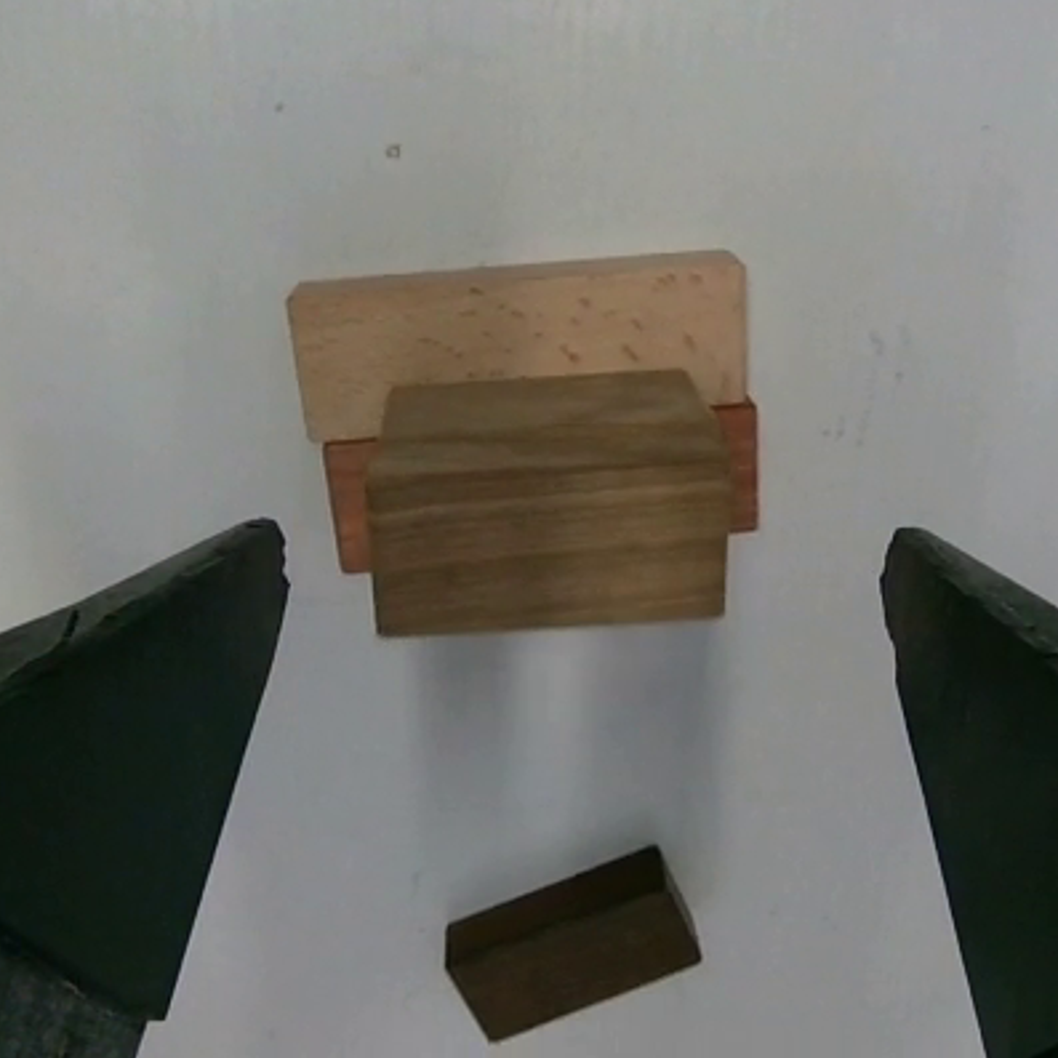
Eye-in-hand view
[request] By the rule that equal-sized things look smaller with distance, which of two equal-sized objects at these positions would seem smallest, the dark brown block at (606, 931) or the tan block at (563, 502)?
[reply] the dark brown block
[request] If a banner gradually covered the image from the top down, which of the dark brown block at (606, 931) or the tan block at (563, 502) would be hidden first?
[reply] the tan block
